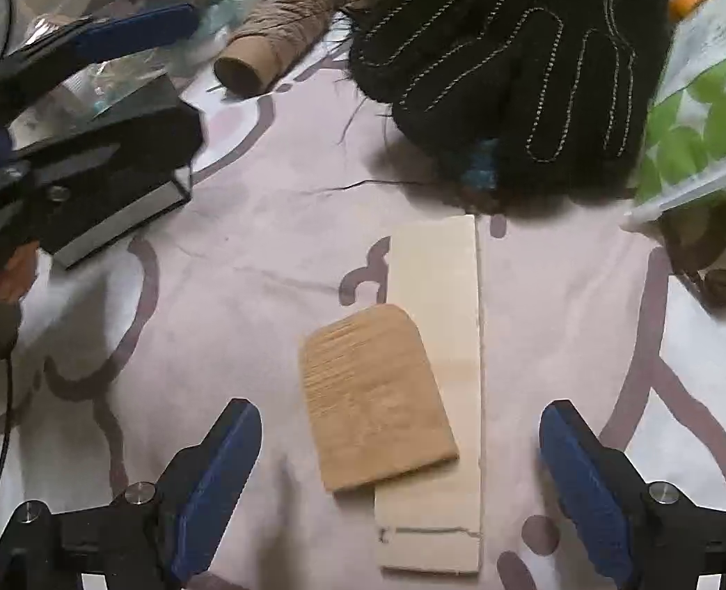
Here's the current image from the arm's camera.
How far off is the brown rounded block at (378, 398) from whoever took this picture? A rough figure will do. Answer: 14 cm
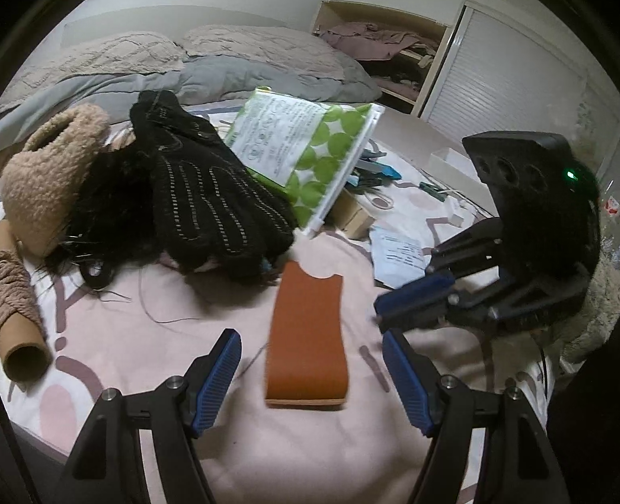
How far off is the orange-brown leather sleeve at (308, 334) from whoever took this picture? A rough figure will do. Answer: 13 cm
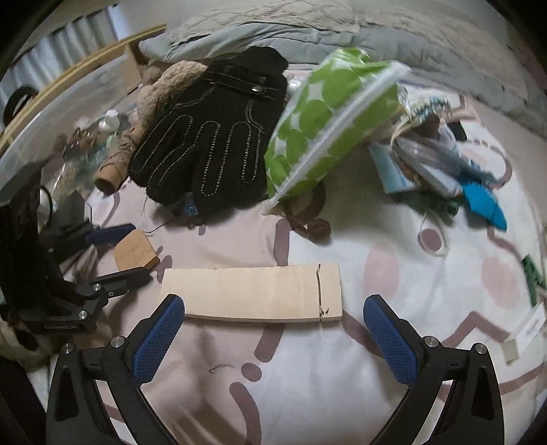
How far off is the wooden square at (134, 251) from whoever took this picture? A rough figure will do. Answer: 17 cm
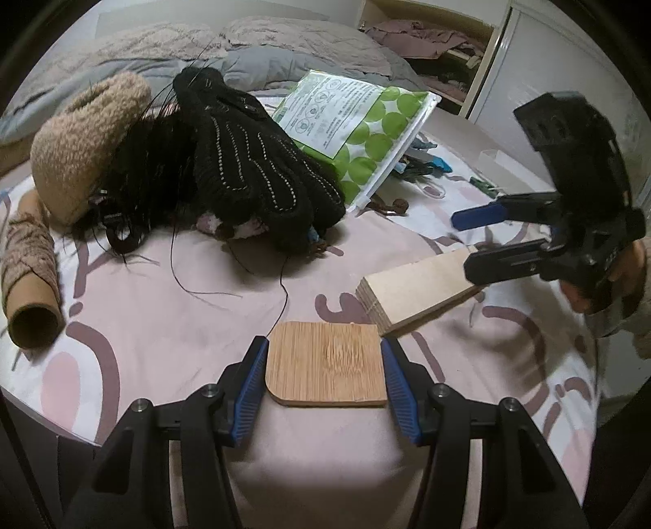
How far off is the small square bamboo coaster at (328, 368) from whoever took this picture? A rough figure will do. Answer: 11 cm
